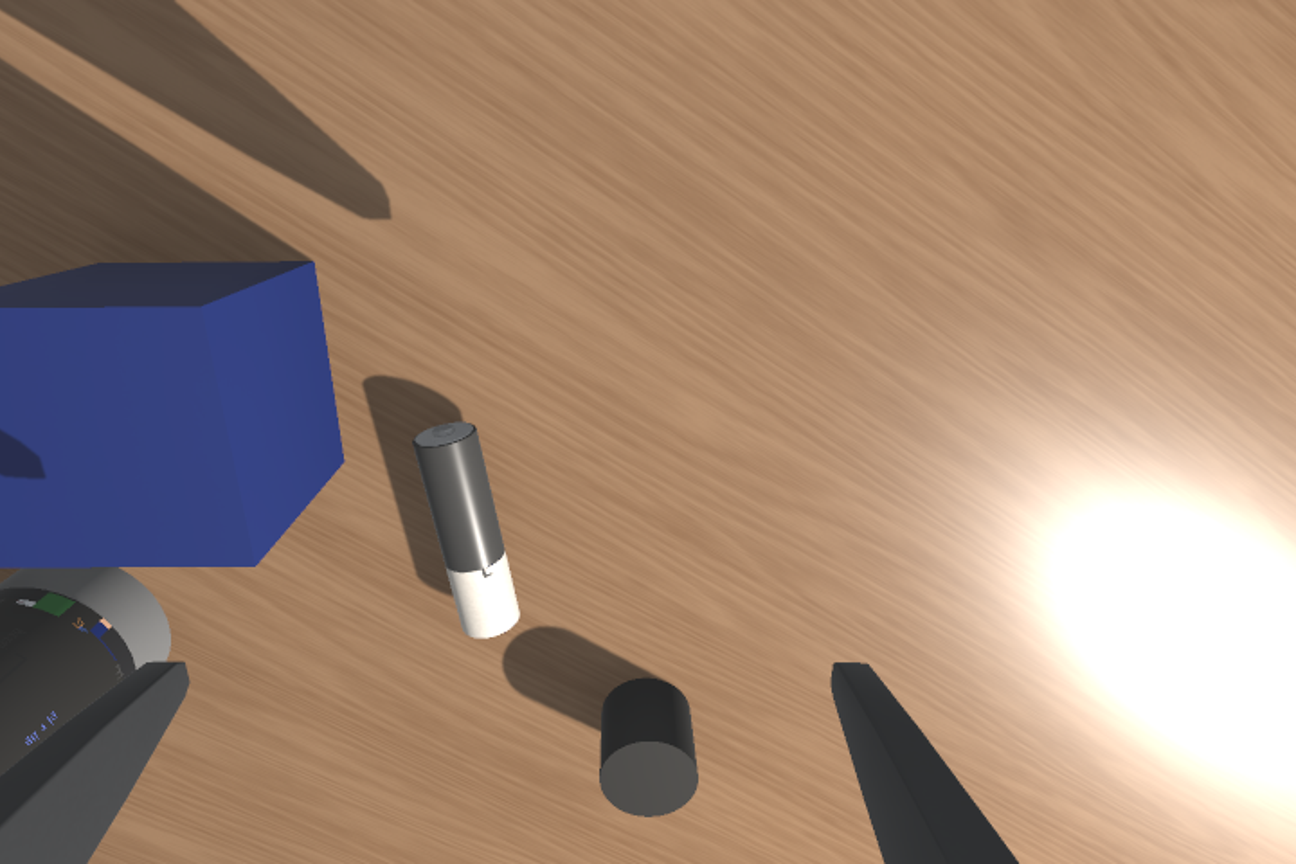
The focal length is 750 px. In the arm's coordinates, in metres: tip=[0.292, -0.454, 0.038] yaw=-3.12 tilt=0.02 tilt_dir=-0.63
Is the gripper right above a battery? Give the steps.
Battery: at (467, 528)
Where the gripper would land: (550, 472)
Error right in the picture ≈ -0.018 m
Error up in the picture ≈ -0.008 m
Picture right, in the arm's axes = (cos(yaw), sin(yaw)) = (cos(-3.12), sin(-3.12)) = (-1.000, -0.022)
Picture up, in the arm's axes = (-sin(yaw), cos(yaw)) = (0.022, -1.000)
Move = error right × picture right + error up × picture up = -0.018 × (-1.000, -0.022) + (-0.008) × (0.022, -1.000) = (0.018, 0.008) m
Target = tip + move = (0.292, -0.454) + (0.018, 0.008) = (0.310, -0.446) m
Length of the move = √(0.018² + 0.008²) = 0.01970 m
Lined up (within 0.02 m)? 0.01970 < 0.02, so yes
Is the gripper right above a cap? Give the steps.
Cap: at (647, 747)
Where the gripper would land: (550, 472)
Error right in the picture ≈ 0.023 m
Error up in the picture ≈ -0.062 m
Picture right, in the arm's axes = (cos(yaw), sin(yaw)) = (cos(-3.12), sin(-3.12)) = (-1.000, -0.022)
Picture up, in the arm's axes = (-sin(yaw), cos(yaw)) = (0.022, -1.000)
Move = error right × picture right + error up × picture up = 0.023 × (-1.000, -0.022) + (-0.062) × (0.022, -1.000) = (-0.024, 0.061) m
Target = tip + move = (0.292, -0.454) + (-0.024, 0.061) = (0.268, -0.393) m
Length of the move = √((-0.024)² + 0.061²) = 0.066 m
Lined up (within 0.02 m)? 0.066 ≥ 0.02, so no
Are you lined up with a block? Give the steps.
Block: at (137, 411)
Where the gripper would land: (550, 472)
Error right in the picture ≈ -0.063 m
Error up in the picture ≈ 0.031 m
Picture right, in the arm's axes = (cos(yaw), sin(yaw)) = (cos(-3.12), sin(-3.12)) = (-1.000, -0.022)
Picture up, in the arm's axes = (-sin(yaw), cos(yaw)) = (0.022, -1.000)
Move = error right × picture right + error up × picture up = -0.063 × (-1.000, -0.022) + 0.031 × (0.022, -1.000) = (0.064, -0.030) m
Target = tip + move = (0.292, -0.454) + (0.064, -0.030) = (0.356, -0.484) m
Length of the move = √(0.064² + (-0.030)²) = 0.071 m
Lined up (within 0.02 m)? 0.071 ≥ 0.02, so no
